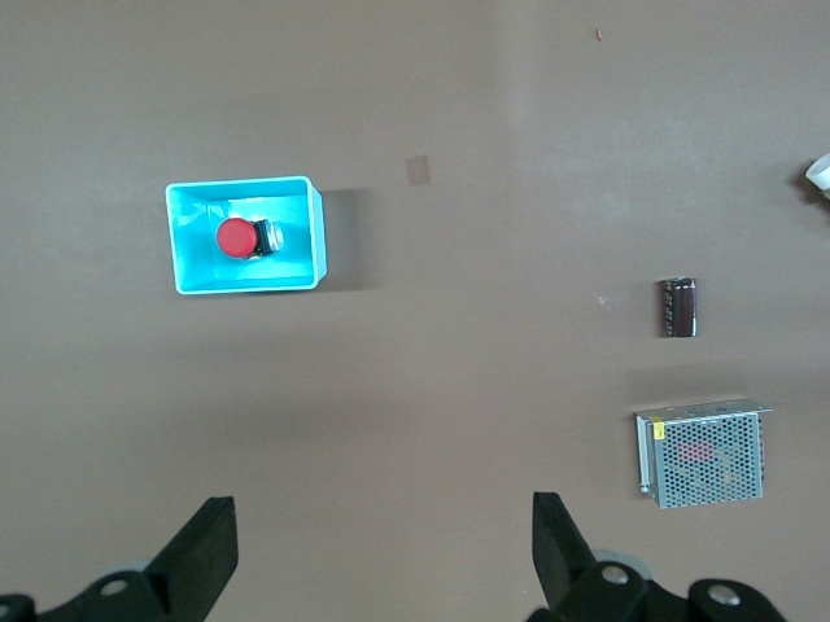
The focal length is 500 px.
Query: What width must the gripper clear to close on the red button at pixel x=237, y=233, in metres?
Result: 0.037 metres
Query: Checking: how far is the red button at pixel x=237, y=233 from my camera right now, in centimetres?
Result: 47.9 centimetres
